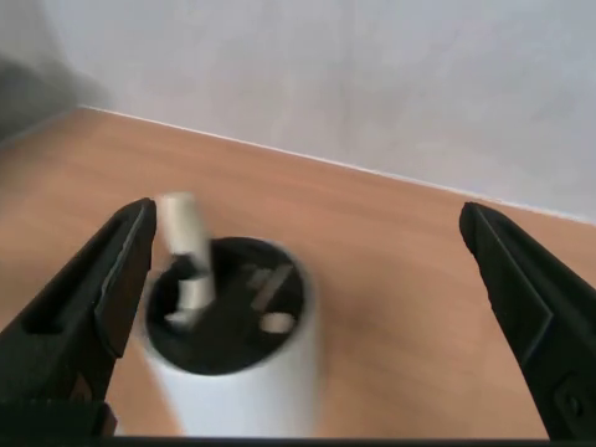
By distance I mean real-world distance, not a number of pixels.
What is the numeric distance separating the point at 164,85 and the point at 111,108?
0.250m

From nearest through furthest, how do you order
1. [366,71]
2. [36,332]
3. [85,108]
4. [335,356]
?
[36,332] < [335,356] < [366,71] < [85,108]

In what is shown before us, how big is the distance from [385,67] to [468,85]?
0.133 meters

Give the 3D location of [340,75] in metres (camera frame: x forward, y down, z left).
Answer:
(0.715, -0.261, -0.075)

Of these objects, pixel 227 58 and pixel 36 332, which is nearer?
pixel 36 332

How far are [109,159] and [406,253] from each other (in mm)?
744

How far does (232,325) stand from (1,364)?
10.58 inches

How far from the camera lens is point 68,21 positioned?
3.130ft

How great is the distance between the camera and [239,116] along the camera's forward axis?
88.3cm

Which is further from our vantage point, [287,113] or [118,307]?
[287,113]

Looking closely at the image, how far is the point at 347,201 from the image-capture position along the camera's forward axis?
784mm

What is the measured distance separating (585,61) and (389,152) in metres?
0.314

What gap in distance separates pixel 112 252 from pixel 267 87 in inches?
29.56

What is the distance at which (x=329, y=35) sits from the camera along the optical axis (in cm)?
68.2

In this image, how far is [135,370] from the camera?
1.699ft

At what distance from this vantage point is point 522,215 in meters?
0.711

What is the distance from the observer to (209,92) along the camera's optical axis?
34.60 inches

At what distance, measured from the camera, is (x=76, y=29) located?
96.0 centimetres

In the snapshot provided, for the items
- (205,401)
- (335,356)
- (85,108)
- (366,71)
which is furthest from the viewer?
(85,108)

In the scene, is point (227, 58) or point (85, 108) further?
point (85, 108)

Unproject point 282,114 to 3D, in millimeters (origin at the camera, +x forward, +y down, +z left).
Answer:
(826, -221, 32)

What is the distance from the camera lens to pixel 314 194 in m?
0.810

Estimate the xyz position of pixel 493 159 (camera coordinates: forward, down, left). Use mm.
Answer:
(683, -106, -324)
